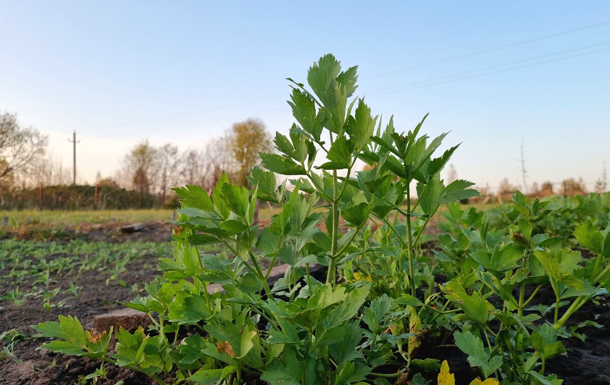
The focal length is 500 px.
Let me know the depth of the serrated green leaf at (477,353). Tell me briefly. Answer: The serrated green leaf at (477,353) has a depth from the camera of 79.8 centimeters.
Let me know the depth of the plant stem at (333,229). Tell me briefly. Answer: The plant stem at (333,229) has a depth from the camera of 78.1 centimeters.
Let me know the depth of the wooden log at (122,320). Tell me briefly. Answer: The wooden log at (122,320) has a depth from the camera of 128.4 centimeters.
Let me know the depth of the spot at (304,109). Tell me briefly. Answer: The spot at (304,109) has a depth from the camera of 77.6 centimeters.
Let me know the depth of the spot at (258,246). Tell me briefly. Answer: The spot at (258,246) has a depth from the camera of 75.8 centimeters.
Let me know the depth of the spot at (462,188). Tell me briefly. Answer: The spot at (462,188) has a depth from the camera of 87.0 centimeters.
